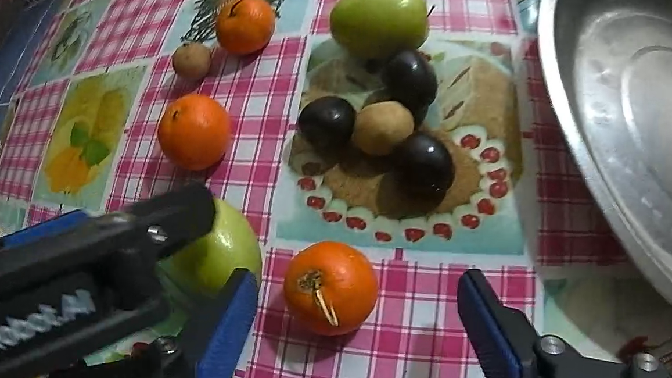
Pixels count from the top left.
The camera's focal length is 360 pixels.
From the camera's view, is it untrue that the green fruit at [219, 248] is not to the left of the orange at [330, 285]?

yes

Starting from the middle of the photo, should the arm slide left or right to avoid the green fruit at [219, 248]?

right

